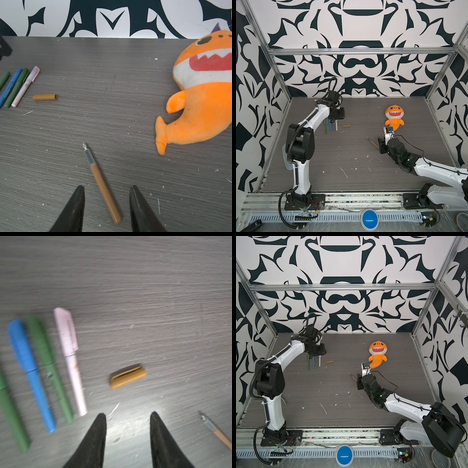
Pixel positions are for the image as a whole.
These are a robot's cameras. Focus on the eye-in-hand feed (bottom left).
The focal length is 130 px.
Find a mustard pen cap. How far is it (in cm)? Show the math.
Pixel: (128, 377)
Edges: (110, 384), (145, 369)
Size in the image = √((145 - 110)² + (384 - 369)²) = 38 px
Real size ≈ 5.7 cm
Depth = focal length × real size / size in the image = 130 × 5.7 / 38 = 19.5 cm
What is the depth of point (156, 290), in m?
0.21
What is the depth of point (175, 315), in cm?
22.7
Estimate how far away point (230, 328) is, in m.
0.27
